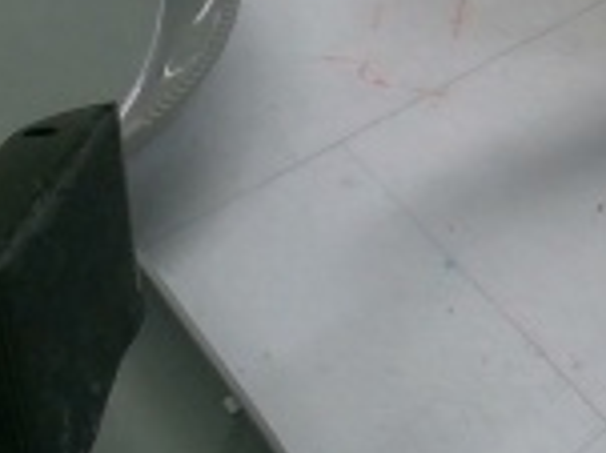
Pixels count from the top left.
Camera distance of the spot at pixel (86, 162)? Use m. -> 0.097 m.
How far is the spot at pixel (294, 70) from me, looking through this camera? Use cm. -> 23.3 cm.
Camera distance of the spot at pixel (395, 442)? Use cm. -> 17.5 cm.
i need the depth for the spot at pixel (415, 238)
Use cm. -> 20.5 cm.
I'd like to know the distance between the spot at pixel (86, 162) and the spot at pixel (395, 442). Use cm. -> 10.3 cm.
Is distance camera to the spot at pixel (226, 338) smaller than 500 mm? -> Yes.
